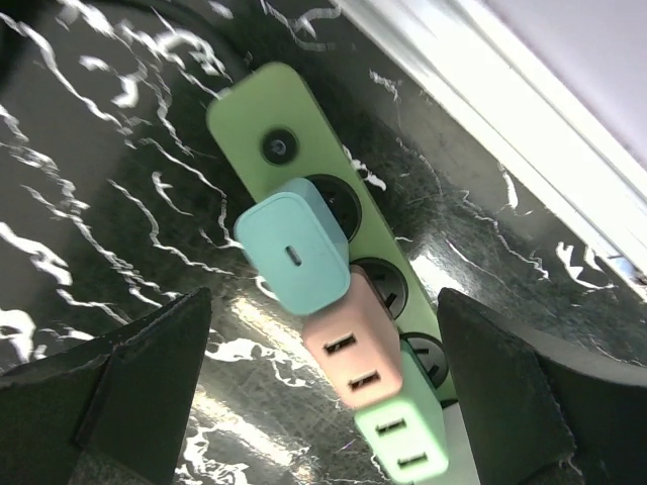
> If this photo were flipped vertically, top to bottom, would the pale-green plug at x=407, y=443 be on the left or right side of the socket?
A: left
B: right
B: right
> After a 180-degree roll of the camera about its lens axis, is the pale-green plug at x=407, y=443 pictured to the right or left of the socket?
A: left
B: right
A: left
